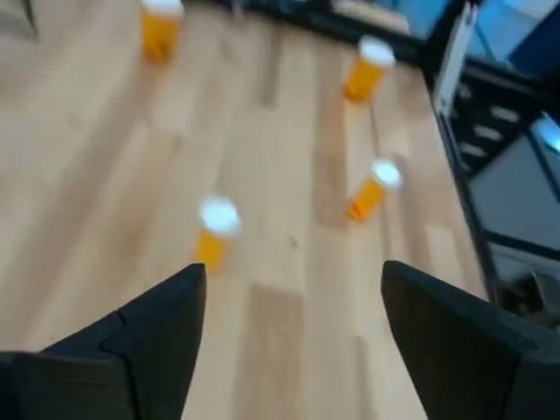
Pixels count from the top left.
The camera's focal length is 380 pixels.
If the robot was trying to centre the orange bottle at (384, 181), did its aim overshoot to the right?
A. yes B. no
B.
If the white cap at (221, 219) were turned to face the orange bottle at (384, 181), would it be facing to the right or left in the photo?
A. left B. right
B.
